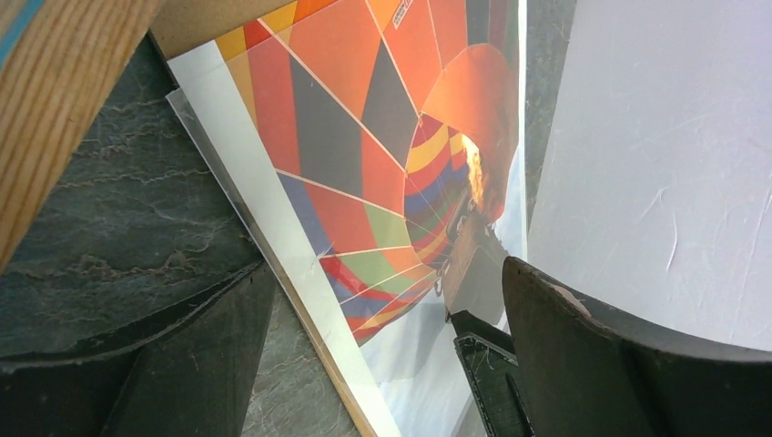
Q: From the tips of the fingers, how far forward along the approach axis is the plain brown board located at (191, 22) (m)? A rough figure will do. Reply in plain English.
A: The forward distance from the fingertips along the tool axis to the plain brown board located at (191, 22) is 0.03 m.
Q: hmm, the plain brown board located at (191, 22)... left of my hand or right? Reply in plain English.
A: To reach the plain brown board located at (191, 22), the hand has to go left.
